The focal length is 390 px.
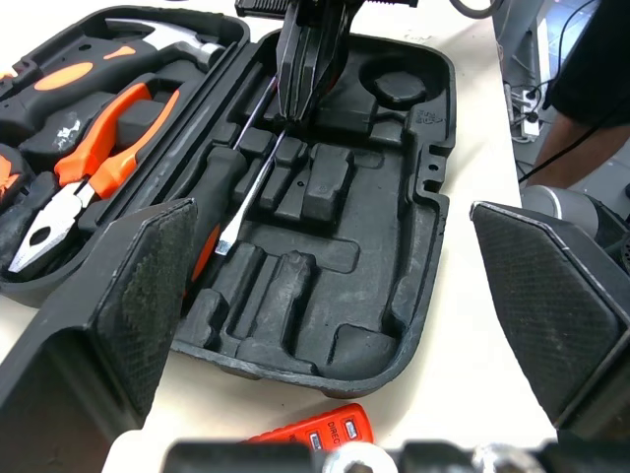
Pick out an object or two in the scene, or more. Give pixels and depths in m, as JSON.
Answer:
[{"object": "tool case", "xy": [433, 159], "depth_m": 0.205}]

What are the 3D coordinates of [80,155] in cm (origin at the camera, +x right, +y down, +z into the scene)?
(-13.0, -4.4, 21.2)

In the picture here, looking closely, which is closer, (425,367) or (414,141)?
(425,367)

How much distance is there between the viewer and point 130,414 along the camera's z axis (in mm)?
67

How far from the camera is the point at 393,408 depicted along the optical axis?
164 mm

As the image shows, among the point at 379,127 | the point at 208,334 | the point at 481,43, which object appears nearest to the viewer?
the point at 208,334

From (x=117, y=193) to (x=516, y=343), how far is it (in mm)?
180

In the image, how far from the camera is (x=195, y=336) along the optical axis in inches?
6.18

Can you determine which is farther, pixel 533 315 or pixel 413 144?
pixel 413 144

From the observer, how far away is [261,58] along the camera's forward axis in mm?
270

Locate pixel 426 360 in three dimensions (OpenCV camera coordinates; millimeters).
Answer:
(51, 57, 177)

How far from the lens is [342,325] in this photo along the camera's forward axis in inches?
6.90

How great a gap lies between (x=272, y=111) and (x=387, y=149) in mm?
79

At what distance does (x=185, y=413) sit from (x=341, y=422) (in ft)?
0.23

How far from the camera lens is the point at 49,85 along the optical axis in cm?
24.2

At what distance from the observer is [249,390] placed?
0.559 feet

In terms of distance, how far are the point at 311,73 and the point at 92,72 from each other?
0.15 meters

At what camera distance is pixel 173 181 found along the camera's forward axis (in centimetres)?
20.1
